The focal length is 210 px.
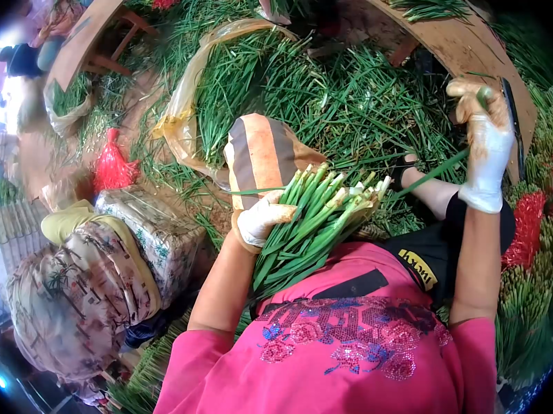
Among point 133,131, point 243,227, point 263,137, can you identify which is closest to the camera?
point 243,227

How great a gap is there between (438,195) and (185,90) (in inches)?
33.30

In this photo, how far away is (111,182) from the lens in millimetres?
842

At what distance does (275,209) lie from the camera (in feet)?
0.882

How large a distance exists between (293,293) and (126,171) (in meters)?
0.982

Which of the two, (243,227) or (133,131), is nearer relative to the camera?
(243,227)

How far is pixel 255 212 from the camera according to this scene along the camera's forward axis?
0.289 metres

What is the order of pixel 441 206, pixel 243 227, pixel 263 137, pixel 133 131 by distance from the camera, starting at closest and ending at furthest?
1. pixel 243 227
2. pixel 263 137
3. pixel 441 206
4. pixel 133 131

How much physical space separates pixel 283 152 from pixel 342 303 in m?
0.259

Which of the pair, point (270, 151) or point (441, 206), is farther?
point (441, 206)

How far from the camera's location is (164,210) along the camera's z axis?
31.44 inches

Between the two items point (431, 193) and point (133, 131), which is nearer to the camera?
point (431, 193)

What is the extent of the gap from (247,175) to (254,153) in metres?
0.041

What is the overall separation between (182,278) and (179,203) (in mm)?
324

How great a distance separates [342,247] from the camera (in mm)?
342

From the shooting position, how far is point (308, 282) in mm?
299

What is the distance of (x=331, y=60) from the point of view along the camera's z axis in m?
0.643

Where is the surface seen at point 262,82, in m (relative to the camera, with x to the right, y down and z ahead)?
(-0.045, -0.419, 0.623)

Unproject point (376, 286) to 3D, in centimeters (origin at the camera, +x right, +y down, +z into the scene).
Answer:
(13.7, 10.8, 25.4)

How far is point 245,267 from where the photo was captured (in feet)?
1.066

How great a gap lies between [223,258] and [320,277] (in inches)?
5.91

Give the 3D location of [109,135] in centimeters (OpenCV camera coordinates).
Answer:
(-87.8, -38.2, 81.7)

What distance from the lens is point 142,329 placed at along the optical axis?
0.553 metres
